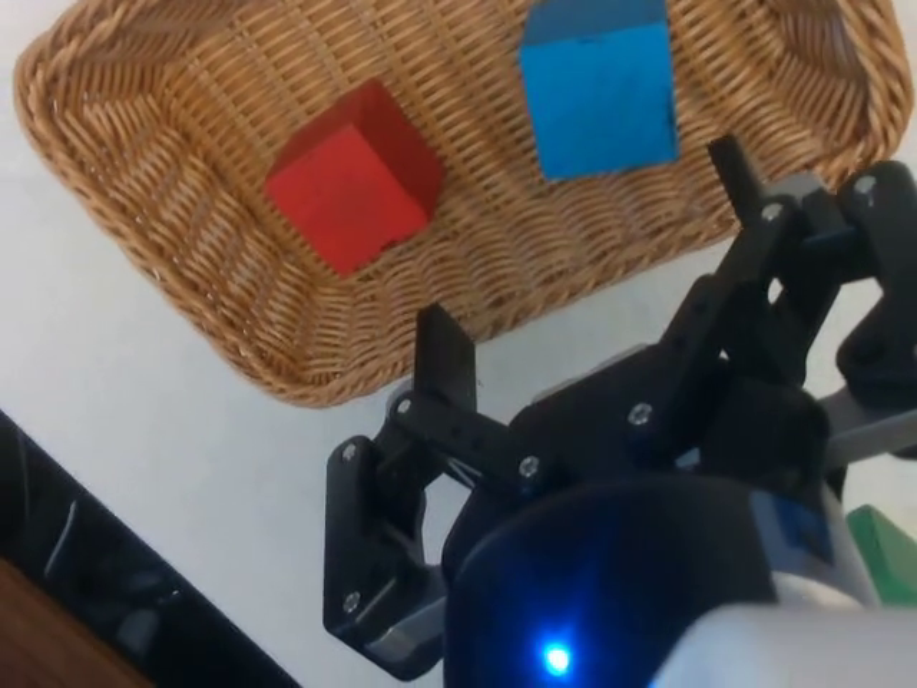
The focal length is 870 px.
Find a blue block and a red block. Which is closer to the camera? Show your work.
Blue block: at (593, 56), depth: about 29.2 cm
Red block: at (354, 179), depth: about 33.3 cm
Compare the depths: 29.2 < 33.3
Answer: blue block
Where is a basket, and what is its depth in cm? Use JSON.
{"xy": [161, 106], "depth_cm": 38.3}
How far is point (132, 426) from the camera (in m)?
0.534
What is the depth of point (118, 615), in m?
1.710
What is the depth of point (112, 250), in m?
0.453
